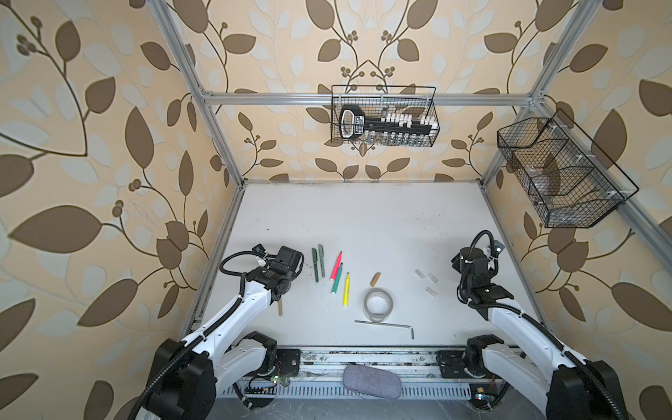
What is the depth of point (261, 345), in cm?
64.3
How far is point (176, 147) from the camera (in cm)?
82.9
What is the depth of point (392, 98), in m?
0.91
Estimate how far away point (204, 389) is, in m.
0.41
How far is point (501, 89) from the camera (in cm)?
91.8
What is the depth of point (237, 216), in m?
1.12
